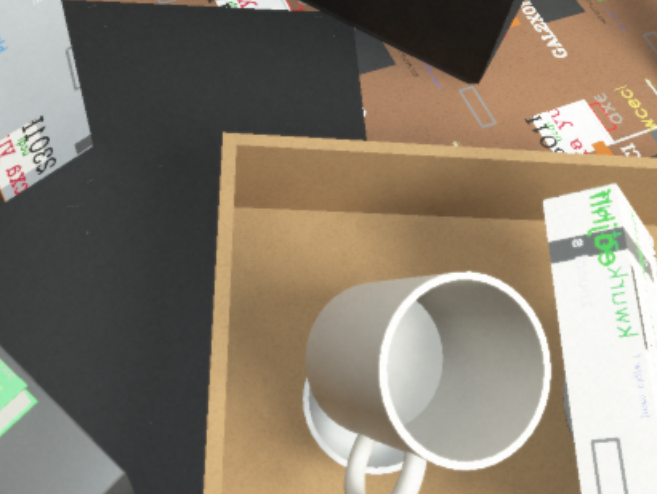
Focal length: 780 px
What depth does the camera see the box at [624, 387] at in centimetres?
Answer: 35.9
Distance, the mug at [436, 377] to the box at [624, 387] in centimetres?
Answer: 11.1
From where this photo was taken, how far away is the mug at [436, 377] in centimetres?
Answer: 44.1
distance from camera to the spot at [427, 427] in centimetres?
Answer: 41.2
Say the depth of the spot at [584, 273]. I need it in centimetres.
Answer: 38.5
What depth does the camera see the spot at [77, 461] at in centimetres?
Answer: 34.3
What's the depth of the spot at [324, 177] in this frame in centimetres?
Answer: 47.4
